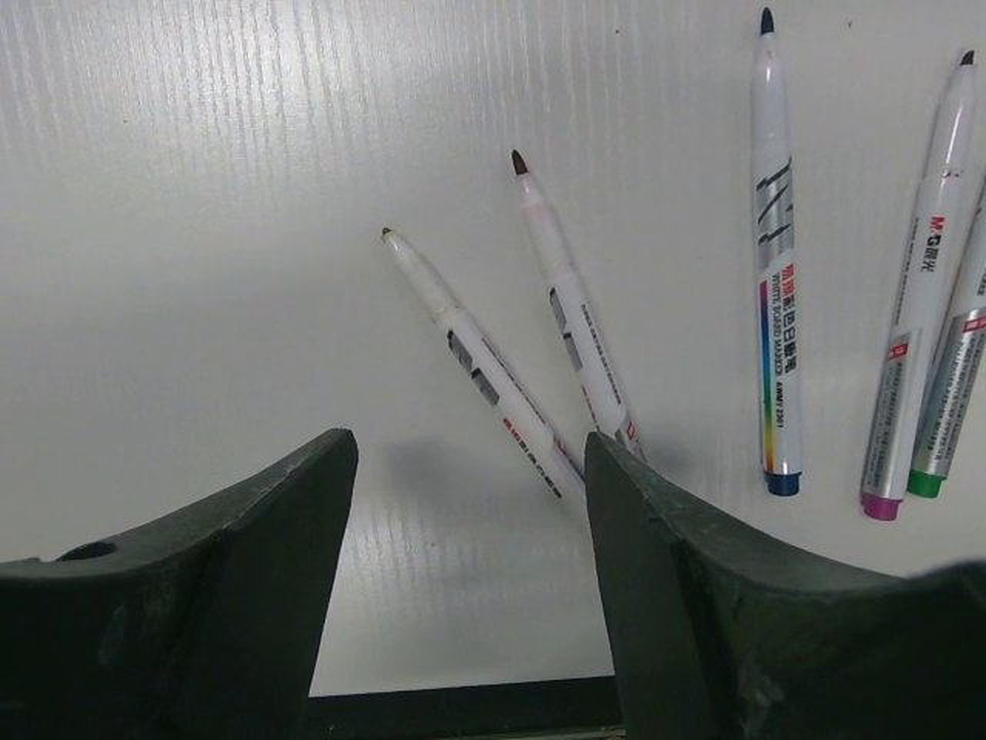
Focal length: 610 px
Measuring distance in pixels from the image's bottom edge, which of the white pen at column 932, row 224 or the purple cap at column 878, row 507 is farther?
=> The white pen.
Sweeping a ruler's edge bottom-to-top across the picture, which object does it meet first, the white pen at column 932, row 224 or the purple cap at column 878, row 507?
=> The purple cap.
From the camera's view, if a tape measure were pulled out from the purple cap at column 878, row 507 to reach the gripper, which way would it extend, right or left?
=> Left.
